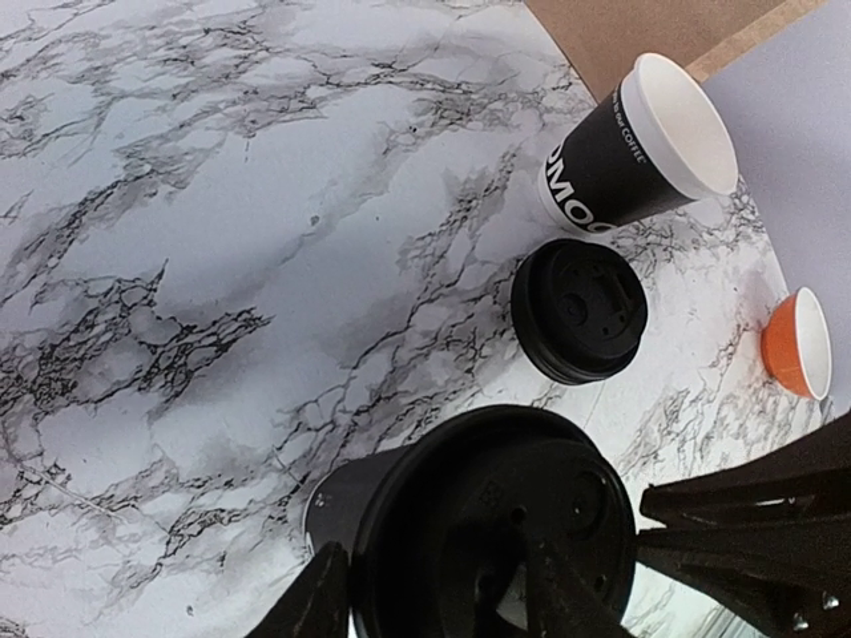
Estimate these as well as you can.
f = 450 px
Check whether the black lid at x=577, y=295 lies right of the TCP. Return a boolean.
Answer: True
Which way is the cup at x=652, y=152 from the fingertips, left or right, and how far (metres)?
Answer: It comes to 0.11 metres to the right.
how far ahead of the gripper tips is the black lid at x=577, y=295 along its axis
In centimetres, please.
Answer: Approximately 17 centimetres.
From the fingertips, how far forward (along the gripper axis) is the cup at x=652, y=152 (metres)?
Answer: Close to 0.15 metres.
